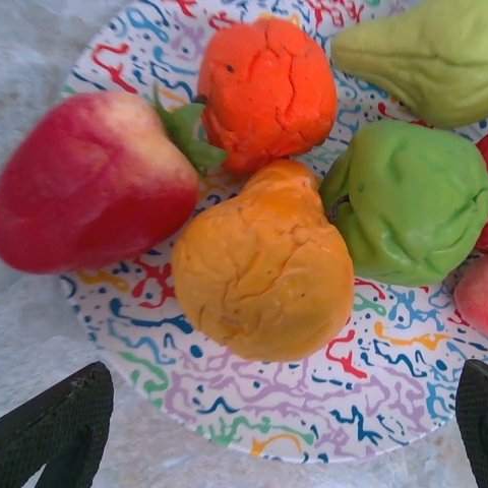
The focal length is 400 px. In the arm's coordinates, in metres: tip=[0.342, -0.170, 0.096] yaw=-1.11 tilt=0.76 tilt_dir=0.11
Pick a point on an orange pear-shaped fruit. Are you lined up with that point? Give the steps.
Orange pear-shaped fruit: pixel (265, 269)
Going straight down, the gripper lands at: (225, 362)
Offset right in the image ≈ 0.001 m
Offset up in the image ≈ 0.031 m
Image right, in the arm's axes = (cos(yaw), sin(yaw)) = (cos(-1.11), sin(-1.11)) = (0.445, -0.896)
Image up, in the arm's axes = (-sin(yaw), cos(yaw)) = (0.896, 0.445)
Move = offset right * image right + offset up * image up = 0.001 * (0.445, -0.896) + 0.031 * (0.896, 0.445) = (0.028, 0.013) m
New position = tip + move = (0.342, -0.170) + (0.028, 0.013) = (0.370, -0.157) m
Length of the move = sqrt(0.028^2 + 0.013^2) = 0.031 m
Lined up (within 0.02 m)? 0.031 >= 0.02, so no
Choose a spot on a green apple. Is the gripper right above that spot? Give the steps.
Green apple: pixel (413, 198)
Going straight down, the gripper lands at: (225, 362)
Offset right in the image ≈ 0.055 m
Offset up in the image ≈ 0.059 m
Image right, in the arm's axes = (cos(yaw), sin(yaw)) = (cos(-1.11), sin(-1.11)) = (0.445, -0.896)
Image up, in the arm's axes = (-sin(yaw), cos(yaw)) = (0.896, 0.445)
Move = offset right * image right + offset up * image up = 0.055 * (0.445, -0.896) + 0.059 * (0.896, 0.445) = (0.077, -0.023) m
New position = tip + move = (0.342, -0.170) + (0.077, -0.023) = (0.419, -0.193) m
Length of the move = sqrt(0.077^2 + (-0.023)^2) = 0.080 m
Lined up (within 0.02 m)? 0.080 >= 0.02, so no
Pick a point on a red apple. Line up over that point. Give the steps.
Red apple: pixel (93, 183)
Going straight down, the gripper lands at: (225, 362)
Offset right in the image ≈ -0.052 m
Offset up in the image ≈ 0.059 m
Image right, in the arm's axes = (cos(yaw), sin(yaw)) = (cos(-1.11), sin(-1.11)) = (0.445, -0.896)
Image up, in the arm's axes = (-sin(yaw), cos(yaw)) = (0.896, 0.445)
Move = offset right * image right + offset up * image up = -0.052 * (0.445, -0.896) + 0.059 * (0.896, 0.445) = (0.030, 0.073) m
New position = tip + move = (0.342, -0.170) + (0.030, 0.073) = (0.372, -0.097) m
Length of the move = sqrt(0.030^2 + 0.073^2) = 0.079 m
Already lined up (within 0.02 m)? 0.079 >= 0.02, so no
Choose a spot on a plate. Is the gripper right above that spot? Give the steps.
Plate: pixel (362, 407)
Going straight down, the gripper lands at: (225, 362)
Offset right in the image ≈ 0.064 m
Offset up in the image ≈ -0.021 m
Image right, in the arm's axes = (cos(yaw), sin(yaw)) = (cos(-1.11), sin(-1.11)) = (0.445, -0.896)
Image up, in the arm's axes = (-sin(yaw), cos(yaw)) = (0.896, 0.445)
Move = offset right * image right + offset up * image up = 0.064 * (0.445, -0.896) + (-0.021) * (0.896, 0.445) = (0.010, -0.067) m
New position = tip + move = (0.342, -0.170) + (0.010, -0.067) = (0.352, -0.237) m
Length of the move = sqrt(0.010^2 + (-0.067)^2) = 0.068 m
Lined up (within 0.02 m)? 0.068 >= 0.02, so no
